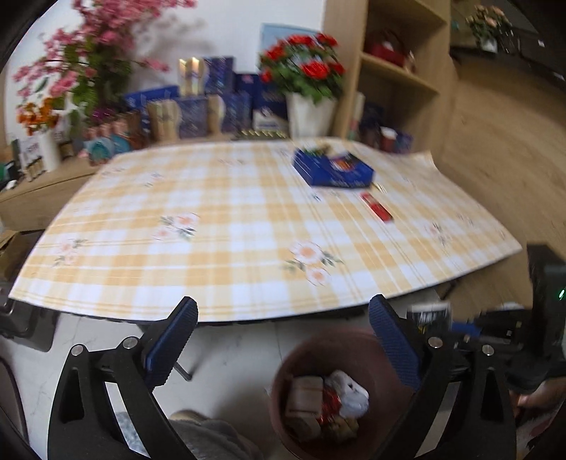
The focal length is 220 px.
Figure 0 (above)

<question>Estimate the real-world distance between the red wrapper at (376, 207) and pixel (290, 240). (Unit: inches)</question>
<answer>I get 7.9 inches.</answer>
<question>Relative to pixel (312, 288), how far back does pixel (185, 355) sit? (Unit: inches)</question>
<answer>Around 13.4 inches deeper.</answer>
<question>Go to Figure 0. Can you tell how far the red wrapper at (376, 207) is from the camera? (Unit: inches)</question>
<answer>Estimated at 14.7 inches.</answer>
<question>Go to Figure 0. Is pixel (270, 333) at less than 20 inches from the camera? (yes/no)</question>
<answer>no</answer>
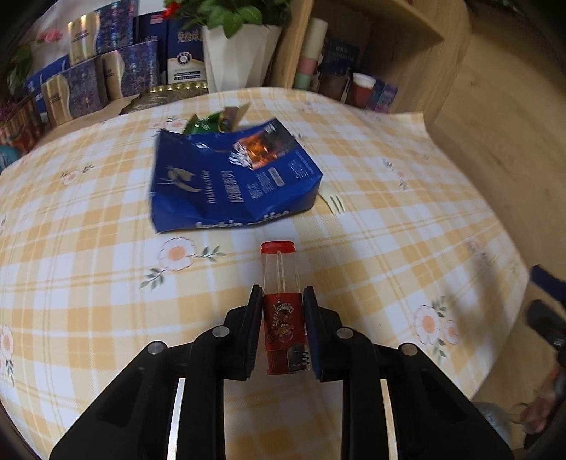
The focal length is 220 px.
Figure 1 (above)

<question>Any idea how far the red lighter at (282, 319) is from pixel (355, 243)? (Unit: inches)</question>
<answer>Roughly 4.6 inches in a straight line.</answer>
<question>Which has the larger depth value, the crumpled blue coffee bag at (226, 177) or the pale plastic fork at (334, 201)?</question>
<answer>I think the pale plastic fork.</answer>
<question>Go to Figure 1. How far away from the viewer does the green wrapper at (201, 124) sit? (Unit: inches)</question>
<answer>It's about 9.2 inches away.</answer>
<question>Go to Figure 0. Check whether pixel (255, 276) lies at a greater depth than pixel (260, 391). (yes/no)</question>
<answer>no</answer>
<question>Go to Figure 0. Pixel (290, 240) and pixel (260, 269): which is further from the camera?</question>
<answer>That would be pixel (290, 240).</answer>
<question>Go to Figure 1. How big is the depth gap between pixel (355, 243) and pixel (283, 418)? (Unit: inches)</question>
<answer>About 3.8 inches.</answer>
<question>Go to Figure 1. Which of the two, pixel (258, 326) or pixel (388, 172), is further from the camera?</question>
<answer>Probably pixel (388, 172).</answer>
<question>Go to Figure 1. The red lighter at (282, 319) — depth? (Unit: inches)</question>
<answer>Approximately 4.3 inches.</answer>
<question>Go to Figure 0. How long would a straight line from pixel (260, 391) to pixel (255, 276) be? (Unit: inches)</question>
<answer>19.7 inches or so.</answer>
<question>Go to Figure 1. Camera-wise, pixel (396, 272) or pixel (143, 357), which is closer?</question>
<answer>Closer: pixel (143, 357)</answer>
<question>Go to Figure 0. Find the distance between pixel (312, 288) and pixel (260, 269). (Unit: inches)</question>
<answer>I get 2.4 inches.</answer>
